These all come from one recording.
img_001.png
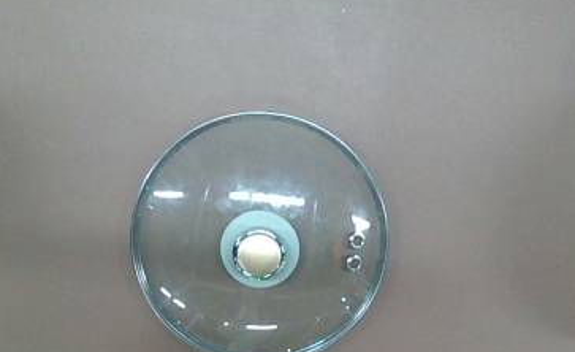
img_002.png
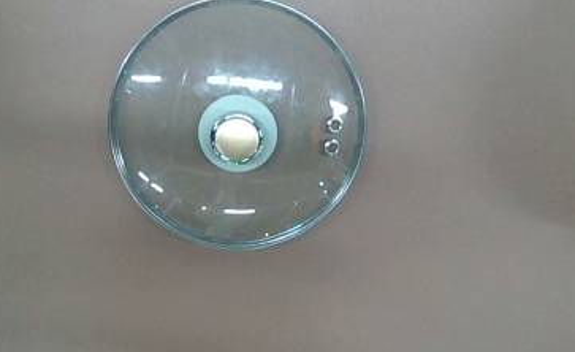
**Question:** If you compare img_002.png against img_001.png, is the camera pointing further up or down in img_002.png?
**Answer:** down

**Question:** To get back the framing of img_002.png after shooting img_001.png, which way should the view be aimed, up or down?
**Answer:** down

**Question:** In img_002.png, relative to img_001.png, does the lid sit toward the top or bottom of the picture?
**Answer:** top

